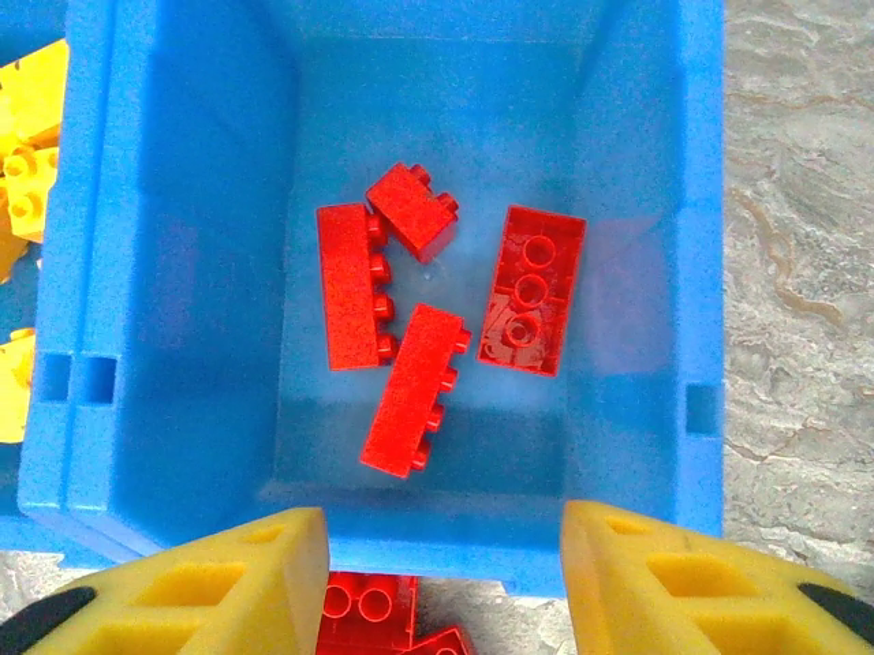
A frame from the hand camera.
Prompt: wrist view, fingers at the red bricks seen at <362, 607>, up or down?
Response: down

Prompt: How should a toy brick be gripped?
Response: by its flat opposite sides

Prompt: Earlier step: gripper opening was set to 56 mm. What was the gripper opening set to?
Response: 56 mm

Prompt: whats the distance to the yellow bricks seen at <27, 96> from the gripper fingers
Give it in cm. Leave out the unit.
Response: 24.2

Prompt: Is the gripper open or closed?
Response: The gripper is open.

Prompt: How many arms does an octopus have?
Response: eight

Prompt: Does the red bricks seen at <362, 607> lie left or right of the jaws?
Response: left

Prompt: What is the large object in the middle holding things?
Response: a blue plastic bin

